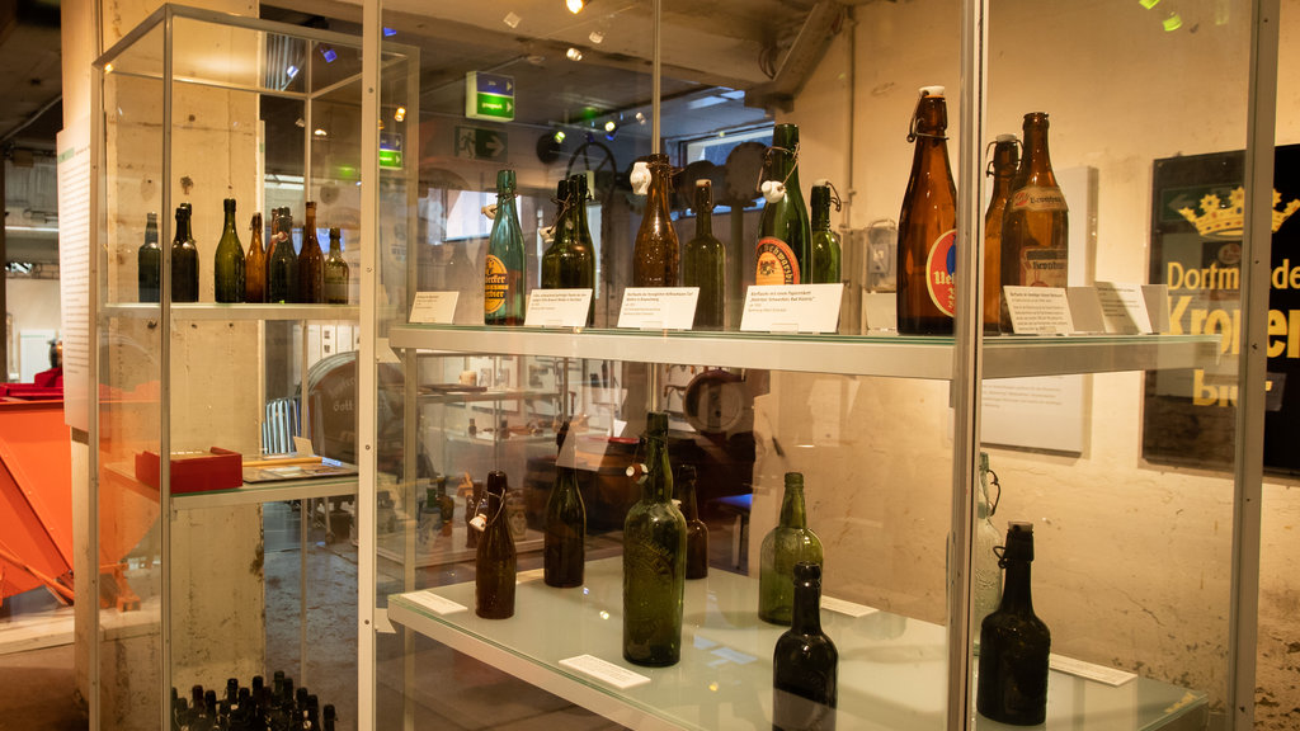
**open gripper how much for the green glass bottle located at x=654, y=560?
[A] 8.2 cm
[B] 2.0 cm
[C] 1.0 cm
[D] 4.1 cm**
A

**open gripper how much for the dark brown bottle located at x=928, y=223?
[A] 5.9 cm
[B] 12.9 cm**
A

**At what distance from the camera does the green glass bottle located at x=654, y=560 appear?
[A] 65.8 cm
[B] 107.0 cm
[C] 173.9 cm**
C

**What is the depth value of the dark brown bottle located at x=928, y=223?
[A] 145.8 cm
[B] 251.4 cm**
A

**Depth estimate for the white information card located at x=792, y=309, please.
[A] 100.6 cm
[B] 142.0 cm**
B

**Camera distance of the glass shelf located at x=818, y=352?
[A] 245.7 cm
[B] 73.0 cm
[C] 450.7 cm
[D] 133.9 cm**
D

